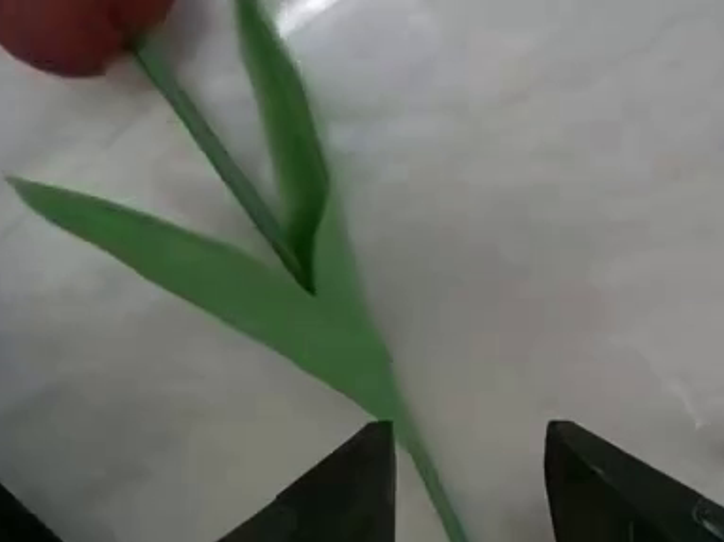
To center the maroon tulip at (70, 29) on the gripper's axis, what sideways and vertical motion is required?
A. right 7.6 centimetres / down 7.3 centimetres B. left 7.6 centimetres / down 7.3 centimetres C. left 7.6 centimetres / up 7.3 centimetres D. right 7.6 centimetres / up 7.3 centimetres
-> C.
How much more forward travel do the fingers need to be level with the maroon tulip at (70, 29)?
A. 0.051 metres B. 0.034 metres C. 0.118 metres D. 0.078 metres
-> B.
